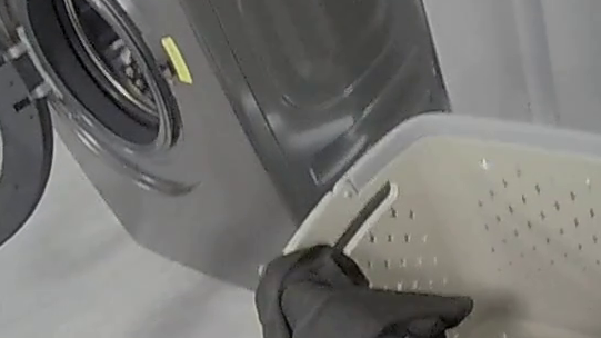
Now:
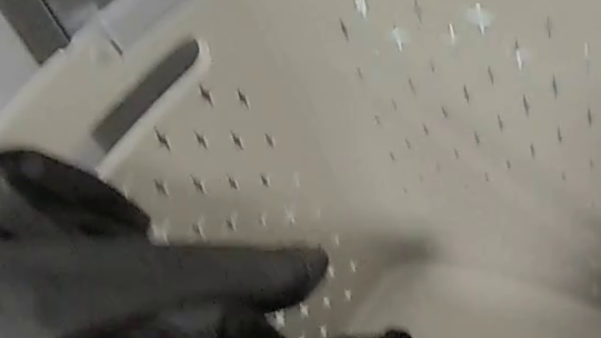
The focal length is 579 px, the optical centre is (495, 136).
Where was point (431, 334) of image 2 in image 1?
out of view
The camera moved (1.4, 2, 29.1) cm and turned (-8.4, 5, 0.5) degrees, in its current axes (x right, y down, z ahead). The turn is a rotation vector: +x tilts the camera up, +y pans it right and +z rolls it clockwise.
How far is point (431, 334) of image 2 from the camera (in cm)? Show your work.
In image 1: out of view, so can't triangulate
Depth ≈ 51.1 cm
